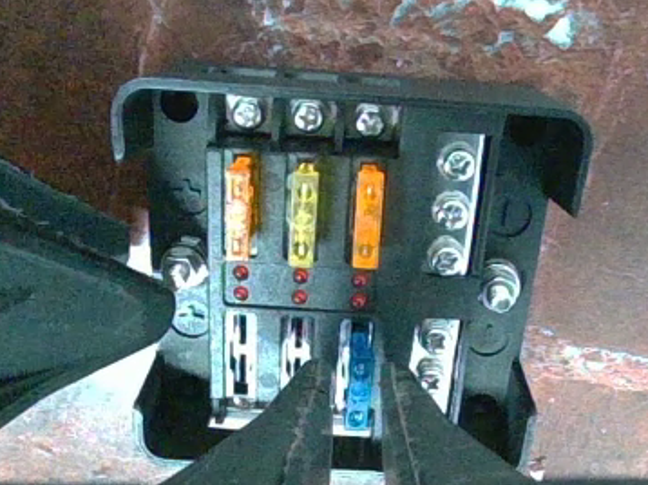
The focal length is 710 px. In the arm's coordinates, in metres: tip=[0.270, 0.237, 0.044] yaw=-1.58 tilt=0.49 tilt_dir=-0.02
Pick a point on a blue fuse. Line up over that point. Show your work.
Blue fuse: pixel (357, 355)
Spot straight below the gripper: (335, 359)
Gap right in the picture ~ 0.005 m
Gap up in the picture ~ 0.001 m
Picture right, in the arm's axes = (cos(yaw), sin(yaw)) = (cos(-1.58), sin(-1.58)) = (-0.009, -1.000)
Picture up, in the arm's axes = (-sin(yaw), cos(yaw)) = (1.000, -0.009)
Move = gap right * picture right + gap up * picture up = 0.005 * (-0.009, -1.000) + 0.001 * (1.000, -0.009) = (0.001, -0.005) m
Target = tip + move = (0.270, 0.237) + (0.001, -0.005) = (0.271, 0.232) m
Distance to move = sqrt(0.001**2 + (-0.005)**2) = 0.005 m
Already lined up (within 0.02 m)? 0.005 < 0.02, so yes
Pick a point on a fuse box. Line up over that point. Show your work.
Fuse box: pixel (524, 154)
Spot straight below the gripper: (335, 359)
Gap right in the picture ~ 0.040 m
Gap up in the picture ~ 0.042 m
Picture right, in the arm's axes = (cos(yaw), sin(yaw)) = (cos(-1.58), sin(-1.58)) = (-0.009, -1.000)
Picture up, in the arm's axes = (-sin(yaw), cos(yaw)) = (1.000, -0.009)
Move = gap right * picture right + gap up * picture up = 0.040 * (-0.009, -1.000) + 0.042 * (1.000, -0.009) = (0.042, -0.040) m
Target = tip + move = (0.270, 0.237) + (0.042, -0.040) = (0.312, 0.197) m
Distance to move = sqrt(0.042**2 + (-0.040)**2) = 0.058 m
Already lined up (within 0.02 m)? 0.058 >= 0.02, so no
